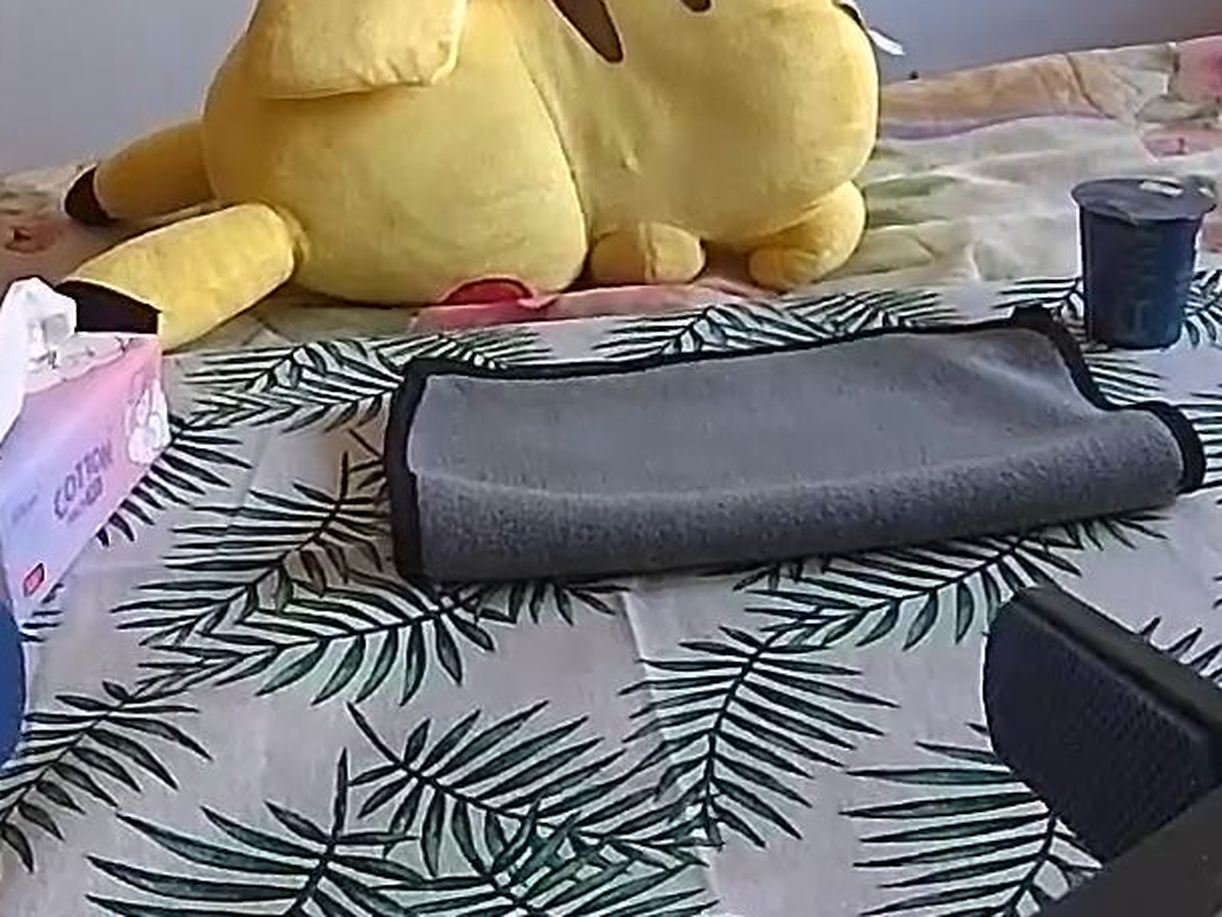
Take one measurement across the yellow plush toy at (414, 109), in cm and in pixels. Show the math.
True size ≈ 44.3 cm
Edges: (149, 134), (875, 66)
Size in pixels = √((875 − 149)² + (134 − 66)²) = 729 px
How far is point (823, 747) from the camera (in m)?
0.387
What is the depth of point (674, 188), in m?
0.804
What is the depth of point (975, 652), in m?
0.424
